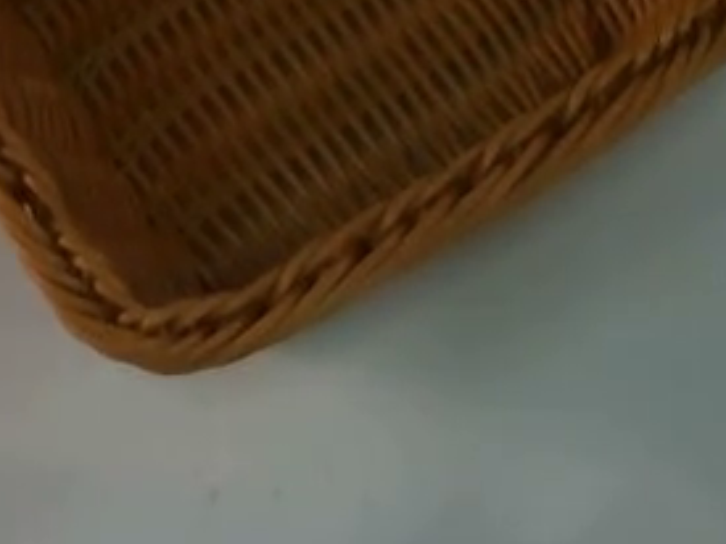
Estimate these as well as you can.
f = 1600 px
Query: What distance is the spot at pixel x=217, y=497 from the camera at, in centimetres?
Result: 40.0 cm
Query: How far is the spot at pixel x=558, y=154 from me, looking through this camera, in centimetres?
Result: 35.6 cm
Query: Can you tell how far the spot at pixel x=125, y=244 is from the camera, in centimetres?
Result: 38.3 cm
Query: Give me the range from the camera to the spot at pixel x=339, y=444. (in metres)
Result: 0.401 m
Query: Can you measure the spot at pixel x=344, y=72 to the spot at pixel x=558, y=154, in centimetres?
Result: 9.2 cm
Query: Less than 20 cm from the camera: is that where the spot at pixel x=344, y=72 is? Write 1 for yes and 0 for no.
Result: 0
